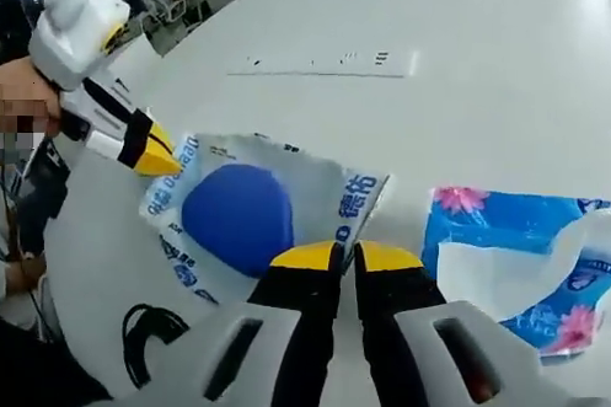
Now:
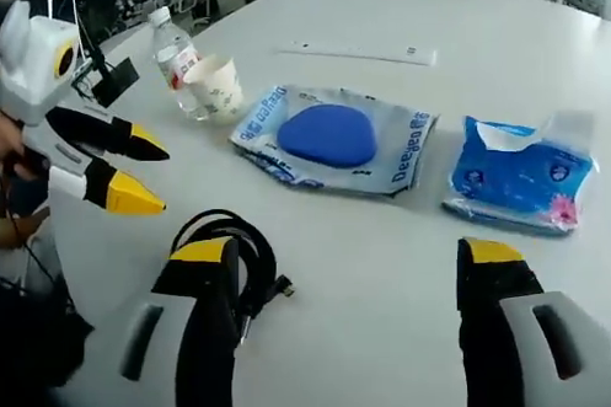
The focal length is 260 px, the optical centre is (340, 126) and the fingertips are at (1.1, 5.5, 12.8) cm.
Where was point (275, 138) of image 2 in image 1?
[180, 216]
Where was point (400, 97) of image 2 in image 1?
[353, 138]
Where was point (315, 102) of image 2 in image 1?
[226, 159]
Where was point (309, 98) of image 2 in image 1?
[220, 153]
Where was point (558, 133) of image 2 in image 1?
[593, 239]
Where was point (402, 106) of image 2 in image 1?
[337, 163]
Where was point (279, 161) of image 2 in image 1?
[181, 253]
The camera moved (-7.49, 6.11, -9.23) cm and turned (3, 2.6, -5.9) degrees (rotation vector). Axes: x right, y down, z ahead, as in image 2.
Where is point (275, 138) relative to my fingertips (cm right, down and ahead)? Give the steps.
In image 1: (180, 216)
Lens distortion: too large to triangulate
Depth ≈ 29.2 cm
Right of the camera = (x - centre x) * depth / focal length = (275 - 340) * 29.2 / 260 = -7.3 cm
Down from the camera = (y - centre y) * depth / focal length = (138 - 126) * 29.2 / 260 = 1.3 cm
From the fingertips = (right, down, depth) - fingertips = (-7.3, 1.3, 29.2) - (1.1, 5.5, 12.8) = (-8.4, -4.2, 16.4) cm
Would the fingertips close on that exact spot? no
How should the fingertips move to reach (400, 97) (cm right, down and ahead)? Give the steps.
In image 1: (353, 138)
Lens distortion: small
Without the rotation = (353, 138) rotated by (-3, -2.6, 5.9) degrees = (339, 152)
Disparity in x = 339 - 400 = -61 px
Pixels from centre = 339 - 340 = -1 px
Depth = (focal length * move right - pixels from centre * move ahead) / disparity = (260 * (-7.49) - (-1) * (-9.23)) / (-61) = (-1947.4 - 9.23) / (-61) = -1956.63 / (-61) = 32.1 cm
Right of the camera ≈ 7.6 cm
Down from the camera ≈ -3.6 cm
From the fingertips = (right, down, depth) - fingertips = (7.6, -3.6, 32.1) - (1.1, 5.5, 12.8) = (6.5, -9.1, 19.3) cm
Would the fingertips close on that exact spot? no
